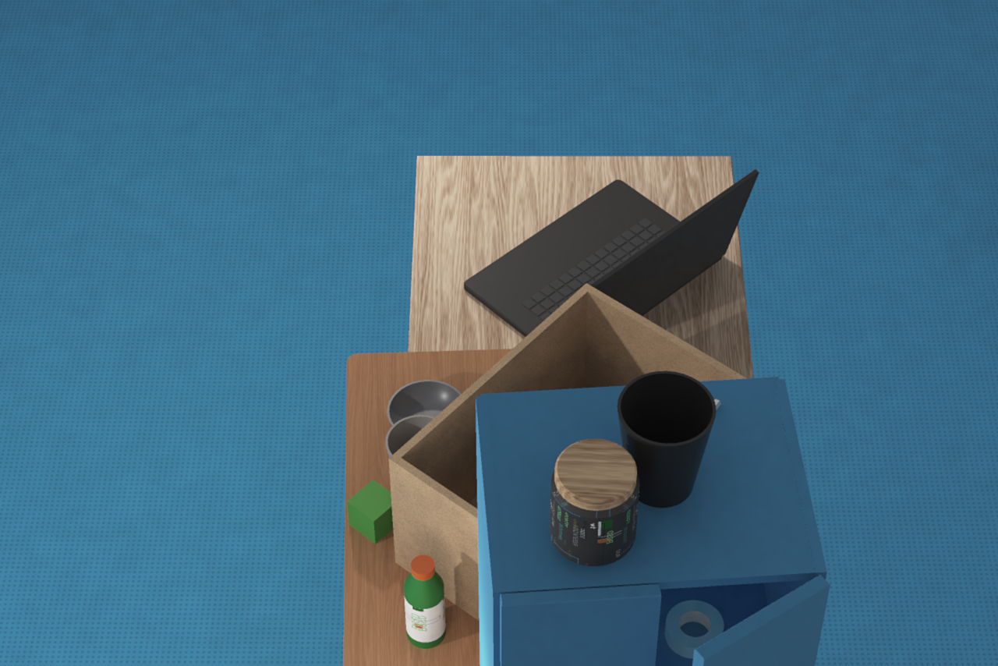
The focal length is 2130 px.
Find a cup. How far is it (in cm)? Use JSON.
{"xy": [666, 421], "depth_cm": 199.7}
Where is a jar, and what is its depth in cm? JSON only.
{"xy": [594, 502], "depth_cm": 187.2}
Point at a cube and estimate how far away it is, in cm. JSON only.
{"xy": [371, 511], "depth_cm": 284.0}
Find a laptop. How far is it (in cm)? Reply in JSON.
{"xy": [605, 245], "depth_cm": 322.9}
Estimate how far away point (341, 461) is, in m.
4.104
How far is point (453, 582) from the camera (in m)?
2.765
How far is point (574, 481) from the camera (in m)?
1.886
